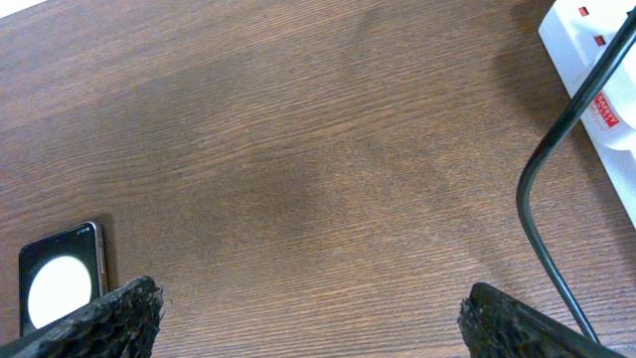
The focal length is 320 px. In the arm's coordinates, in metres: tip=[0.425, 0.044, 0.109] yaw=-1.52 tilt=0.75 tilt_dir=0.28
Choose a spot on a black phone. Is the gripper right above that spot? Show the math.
Black phone: pixel (61, 262)
Spot straight below the gripper: (353, 286)
Error right in the image: about -0.222 m
Error up in the image: about 0.014 m
Image right, in the arm's axes = (cos(yaw), sin(yaw)) = (cos(-1.52), sin(-1.52)) = (0.051, -0.999)
Image up, in the arm's axes = (-sin(yaw), cos(yaw)) = (0.999, 0.051)
Move = error right * image right + error up * image up = -0.222 * (0.051, -0.999) + 0.014 * (0.999, 0.051) = (0.003, 0.222) m
New position = tip + move = (0.425, 0.044) + (0.003, 0.222) = (0.428, 0.266) m
Length of the move = sqrt(0.003^2 + 0.222^2) = 0.222 m
Lined up (within 0.02 m)? 0.222 >= 0.02, so no
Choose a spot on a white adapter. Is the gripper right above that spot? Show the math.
White adapter: pixel (581, 23)
Spot straight below the gripper: (353, 286)
Error right in the image: about 0.145 m
Error up in the image: about 0.152 m
Image right, in the arm's axes = (cos(yaw), sin(yaw)) = (cos(-1.52), sin(-1.52)) = (0.051, -0.999)
Image up, in the arm's axes = (-sin(yaw), cos(yaw)) = (0.999, 0.051)
Move = error right * image right + error up * image up = 0.145 * (0.051, -0.999) + 0.152 * (0.999, 0.051) = (0.159, -0.137) m
New position = tip + move = (0.425, 0.044) + (0.159, -0.137) = (0.584, -0.093) m
Length of the move = sqrt(0.159^2 + (-0.137)^2) = 0.210 m
Lined up (within 0.02 m)? 0.210 >= 0.02, so no
